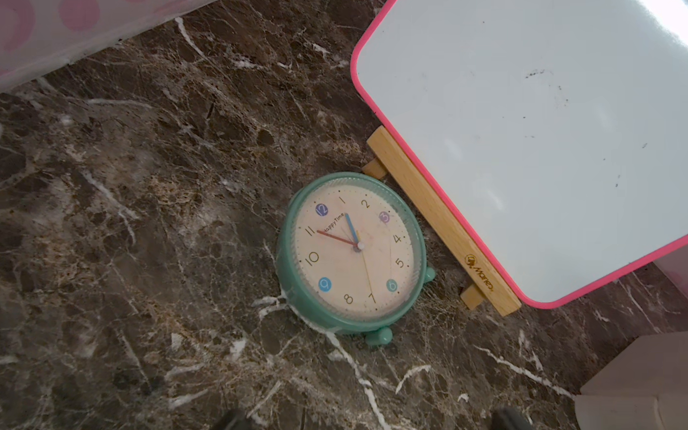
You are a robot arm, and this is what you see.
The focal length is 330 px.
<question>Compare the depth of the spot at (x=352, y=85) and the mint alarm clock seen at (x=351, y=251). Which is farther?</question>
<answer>The spot at (x=352, y=85).</answer>
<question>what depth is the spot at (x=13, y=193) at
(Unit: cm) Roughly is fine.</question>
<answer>23 cm.</answer>
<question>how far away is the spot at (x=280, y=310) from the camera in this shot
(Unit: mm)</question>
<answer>257 mm.</answer>
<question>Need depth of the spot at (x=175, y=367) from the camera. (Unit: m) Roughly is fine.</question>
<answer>0.22 m.</answer>
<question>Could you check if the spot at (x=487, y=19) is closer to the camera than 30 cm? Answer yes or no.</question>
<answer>Yes.</answer>
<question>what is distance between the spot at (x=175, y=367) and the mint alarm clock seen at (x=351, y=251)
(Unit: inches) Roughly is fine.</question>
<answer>6 in.</answer>
